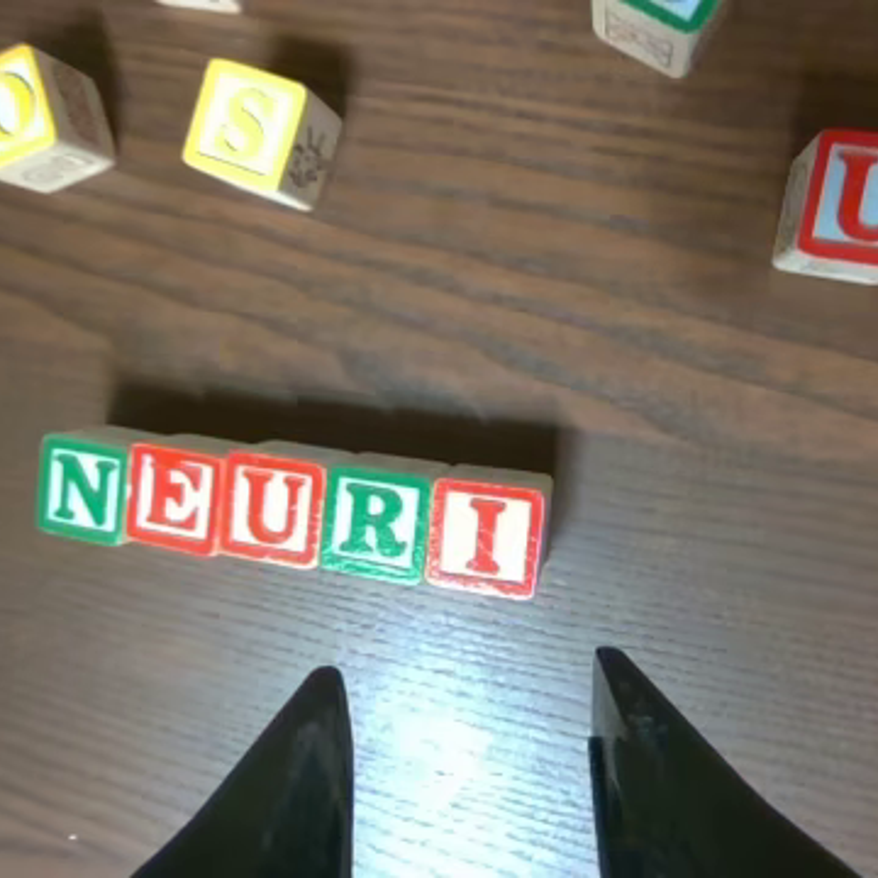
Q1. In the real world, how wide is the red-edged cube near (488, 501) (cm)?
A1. Approximately 3 cm.

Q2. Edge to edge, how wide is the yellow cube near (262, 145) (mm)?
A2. Approximately 41 mm.

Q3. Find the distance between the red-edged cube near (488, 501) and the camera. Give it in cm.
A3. Approximately 21 cm.

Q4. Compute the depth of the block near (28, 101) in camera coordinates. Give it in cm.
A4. Approximately 23 cm.

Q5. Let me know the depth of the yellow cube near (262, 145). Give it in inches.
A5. Approximately 8 in.

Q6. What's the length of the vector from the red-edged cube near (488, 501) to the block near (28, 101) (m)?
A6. Approximately 0.18 m.

